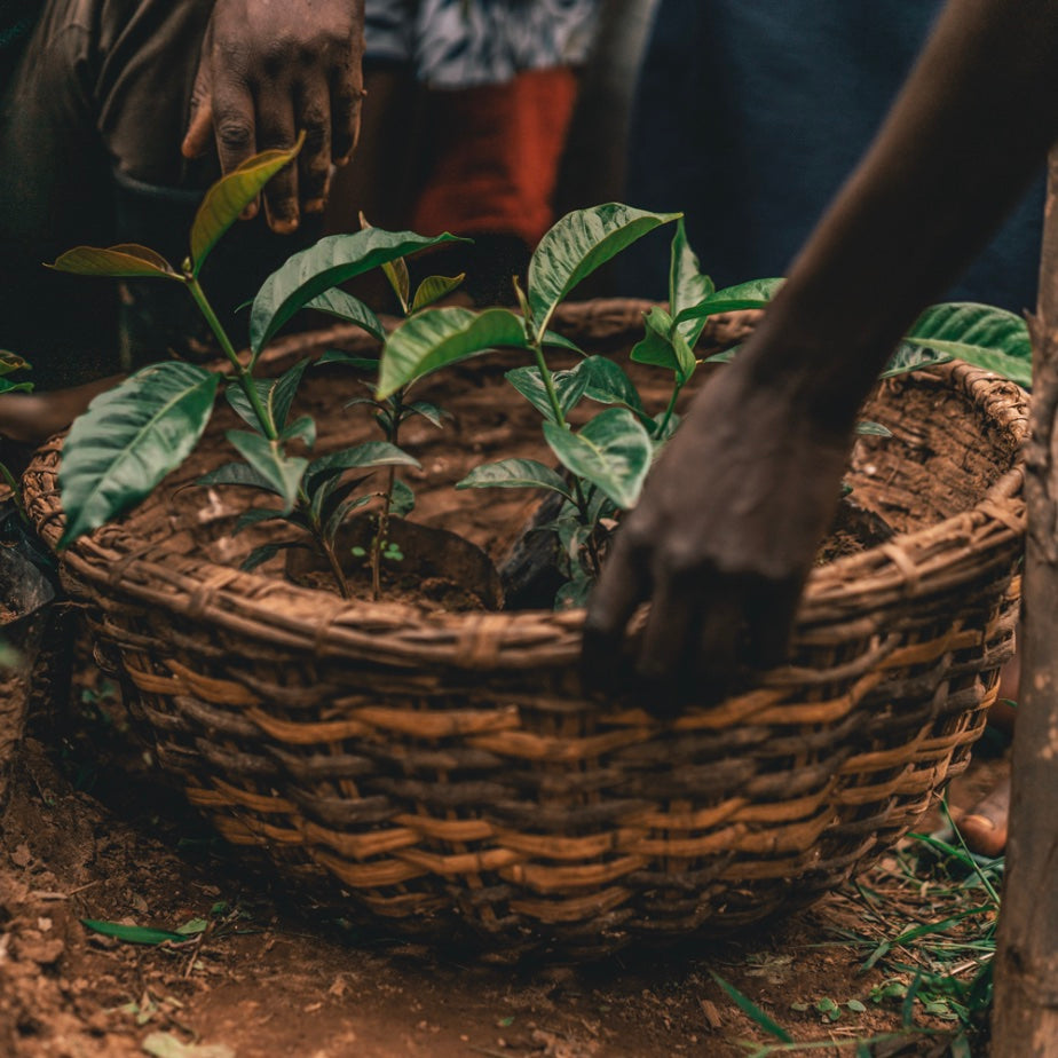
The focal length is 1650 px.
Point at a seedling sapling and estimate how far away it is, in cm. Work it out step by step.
Position in the image: (190, 391)
Edge pixels: (66, 545), (300, 140)
Size in the image = sqrt((300 - 66)^2 + (545 - 140)^2) = 468 px
Physical size: about 23.7 cm
Depth = focal length * physical size / size in the image = 1650 * 23.7 / 468 = 83.6 cm
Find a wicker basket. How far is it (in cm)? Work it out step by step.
Position in the image: (514, 721)
Edge pixels: (157, 735), (1009, 653)
Size in the image = sqrt((1009 - 157)^2 + (735 - 653)^2) = 856 px
Physical size: about 42.2 cm
Depth = focal length * physical size / size in the image = 1650 * 42.2 / 856 = 81.3 cm
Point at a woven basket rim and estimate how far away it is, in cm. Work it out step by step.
Position in the image: (522, 629)
Edge pixels: (89, 581), (1024, 526)
Size in the image = sqrt((1024 - 89)^2 + (581 - 526)^2) = 937 px
Physical size: about 44.8 cm
Depth = focal length * physical size / size in the image = 1650 * 44.8 / 937 = 78.9 cm
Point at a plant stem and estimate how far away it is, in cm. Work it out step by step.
Position in the image: (267, 426)
Edge pixels: (189, 275), (347, 598)
Size in the image = sqrt((347 - 189)^2 + (598 - 275)^2) = 360 px
Physical size: about 18.7 cm
Depth = focal length * physical size / size in the image = 1650 * 18.7 / 360 = 85.7 cm
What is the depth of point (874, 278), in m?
0.734
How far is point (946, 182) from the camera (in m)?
0.732
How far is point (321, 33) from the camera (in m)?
1.014
